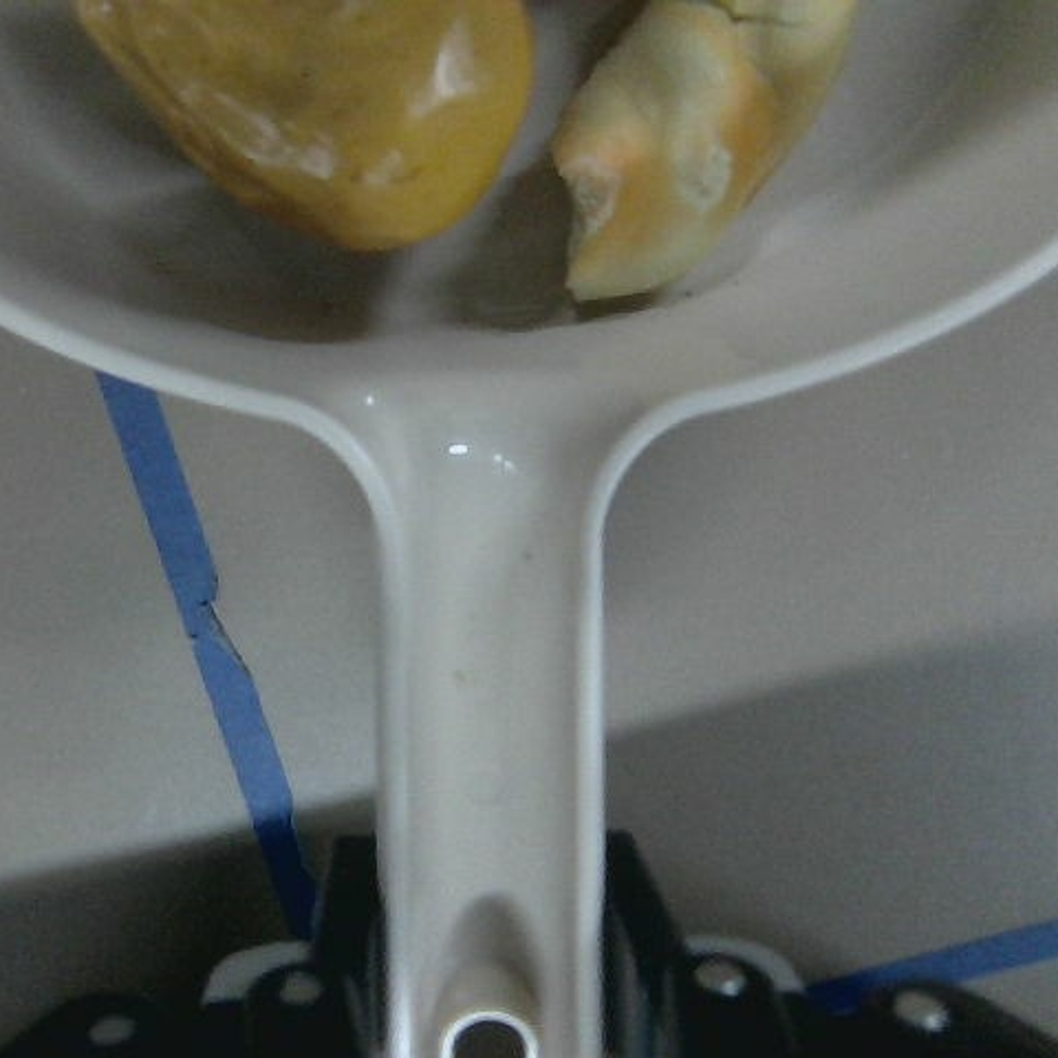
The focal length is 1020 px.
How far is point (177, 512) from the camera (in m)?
0.205
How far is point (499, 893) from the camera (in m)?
0.139
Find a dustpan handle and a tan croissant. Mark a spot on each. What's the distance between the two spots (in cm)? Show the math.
Dustpan handle: pixel (488, 662), depth ≈ 13.9 cm
Tan croissant: pixel (691, 122), depth ≈ 15.8 cm
Gap across the image ≈ 8.7 cm
Depth gap = 15.8 - 13.9 = 1.9 cm
Straight-line distance = sqrt(gap across the image^2 + depth gap^2) = sqrt(8.7^2 + 1.9^2) = 8.9 cm
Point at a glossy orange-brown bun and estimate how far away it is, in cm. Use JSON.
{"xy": [316, 98], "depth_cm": 14.5}
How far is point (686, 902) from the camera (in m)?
0.225
